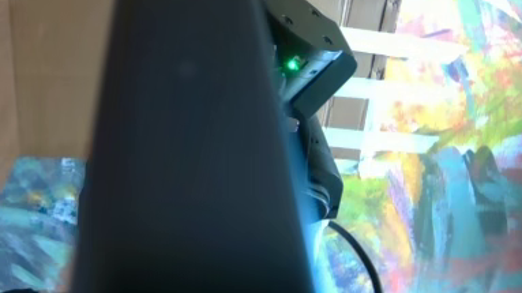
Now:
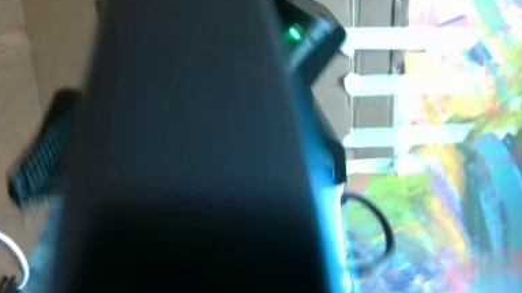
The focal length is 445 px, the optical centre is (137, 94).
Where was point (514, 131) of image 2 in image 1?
[475, 148]
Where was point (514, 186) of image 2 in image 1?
[465, 200]
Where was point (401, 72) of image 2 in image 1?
[380, 78]
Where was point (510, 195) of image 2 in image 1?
[459, 209]
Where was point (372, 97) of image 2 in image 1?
[348, 99]
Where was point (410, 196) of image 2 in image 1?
[368, 199]
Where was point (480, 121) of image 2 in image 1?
[445, 135]
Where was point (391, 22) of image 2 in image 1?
[379, 26]
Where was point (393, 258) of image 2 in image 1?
[341, 255]
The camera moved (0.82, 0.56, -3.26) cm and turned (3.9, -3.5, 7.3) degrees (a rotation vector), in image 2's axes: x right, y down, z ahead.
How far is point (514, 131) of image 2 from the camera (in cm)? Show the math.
Match in image 1: (475, 148)
Lens distortion: too large to triangulate
Depth ≈ 107.5 cm
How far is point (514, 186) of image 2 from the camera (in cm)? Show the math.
Match in image 1: (465, 200)
Lens distortion: too large to triangulate
Depth ≈ 111.0 cm
